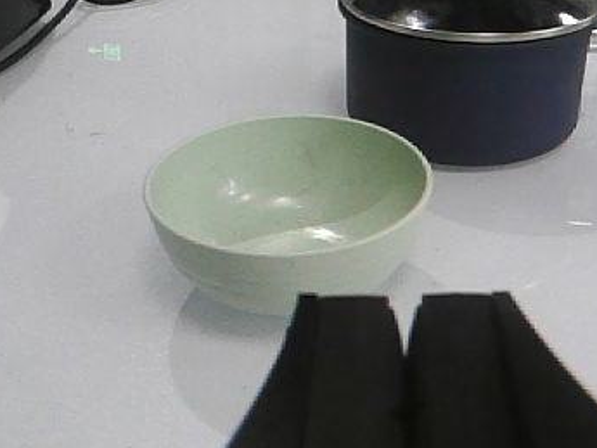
Q: Is pixel (414, 390) nearer to the camera than pixel (464, 76), or the other way round?
A: pixel (414, 390)
Q: Distance from camera to pixel (262, 208) minus distance to pixel (552, 305): what is it in centimeters? Roughly is fine. Digits only.
A: 7
Q: Is it pixel (168, 417) or pixel (80, 104) that's farther from the camera?
A: pixel (80, 104)
Q: Looking at this photo, what's the depth of pixel (372, 177) in centimeters? Roughly is fine. Digits only.
A: 46
Q: Please give distance of pixel (464, 76) from pixel (414, 390). Give it in centimeters. Roughly is fine. Digits only.
A: 41
